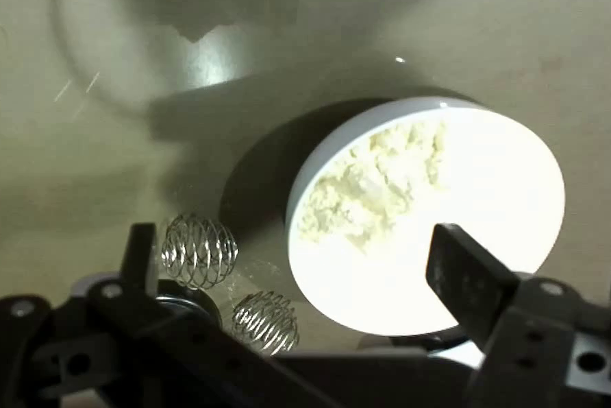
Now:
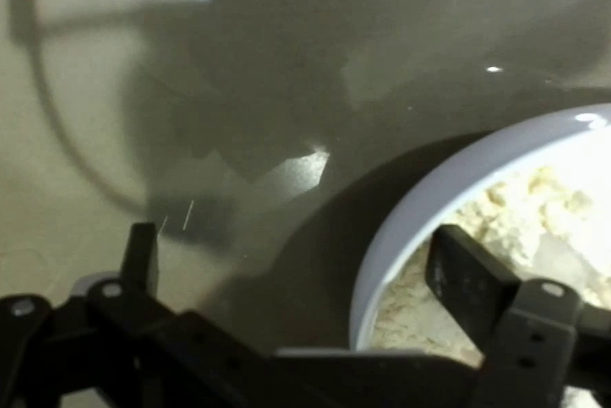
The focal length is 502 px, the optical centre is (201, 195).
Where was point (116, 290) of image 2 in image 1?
on the gripper
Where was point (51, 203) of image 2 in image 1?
out of view
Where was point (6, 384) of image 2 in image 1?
on the gripper
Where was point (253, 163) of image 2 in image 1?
[181, 6]
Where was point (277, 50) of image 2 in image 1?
out of view
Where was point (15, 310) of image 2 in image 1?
on the gripper
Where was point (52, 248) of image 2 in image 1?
[14, 28]
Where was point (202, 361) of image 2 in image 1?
on the gripper
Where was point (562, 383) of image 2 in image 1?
on the gripper
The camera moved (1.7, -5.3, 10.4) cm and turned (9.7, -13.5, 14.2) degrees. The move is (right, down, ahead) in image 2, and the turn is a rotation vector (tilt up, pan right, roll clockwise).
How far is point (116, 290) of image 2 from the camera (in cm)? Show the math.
Same point in image 1: it moves with the camera, so can't triangulate
Estimated depth ≈ 11.4 cm
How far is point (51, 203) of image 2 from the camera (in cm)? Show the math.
Same point in image 1: out of view, so can't triangulate
Estimated depth ≈ 23.7 cm
